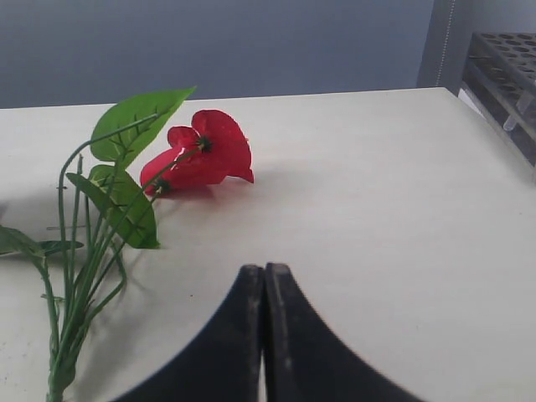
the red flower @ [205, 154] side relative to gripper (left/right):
Left
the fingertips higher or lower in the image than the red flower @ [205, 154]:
Lower
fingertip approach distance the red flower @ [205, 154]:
29.8 centimetres
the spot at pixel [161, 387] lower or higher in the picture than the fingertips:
Lower
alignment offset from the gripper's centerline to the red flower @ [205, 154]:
Left by 5.8 centimetres and down by 4.5 centimetres
